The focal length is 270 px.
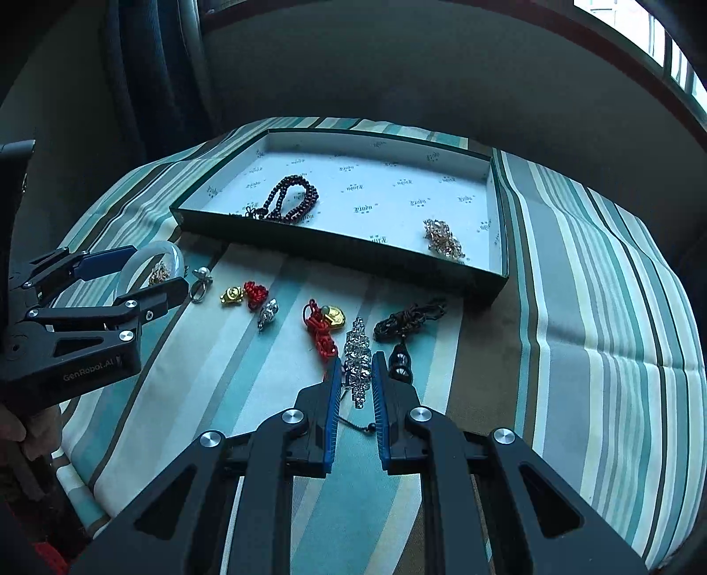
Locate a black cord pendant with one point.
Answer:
(400, 340)

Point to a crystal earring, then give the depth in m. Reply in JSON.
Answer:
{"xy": [358, 354], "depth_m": 0.124}

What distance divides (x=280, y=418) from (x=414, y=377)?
4.44 inches

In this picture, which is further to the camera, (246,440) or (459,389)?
(459,389)

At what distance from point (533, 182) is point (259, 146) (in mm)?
445

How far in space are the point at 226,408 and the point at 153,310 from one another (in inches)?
3.23

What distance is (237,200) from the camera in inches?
11.25

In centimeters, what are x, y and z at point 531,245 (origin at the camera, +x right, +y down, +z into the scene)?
(18.5, -5.4, 23.8)

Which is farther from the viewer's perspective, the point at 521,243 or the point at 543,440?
the point at 521,243

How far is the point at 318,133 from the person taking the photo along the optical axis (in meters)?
0.334

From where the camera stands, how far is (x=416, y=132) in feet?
1.341

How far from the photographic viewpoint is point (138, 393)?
0.154 m

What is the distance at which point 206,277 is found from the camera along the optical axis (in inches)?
8.17

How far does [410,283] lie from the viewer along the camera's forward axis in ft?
0.688

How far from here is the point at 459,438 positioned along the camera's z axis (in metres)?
0.064

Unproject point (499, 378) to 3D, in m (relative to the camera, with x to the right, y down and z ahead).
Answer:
(0.099, 0.057, 0.162)

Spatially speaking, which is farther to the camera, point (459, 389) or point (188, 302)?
point (188, 302)

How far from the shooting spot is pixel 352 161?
33.0cm

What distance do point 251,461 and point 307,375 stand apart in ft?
0.380
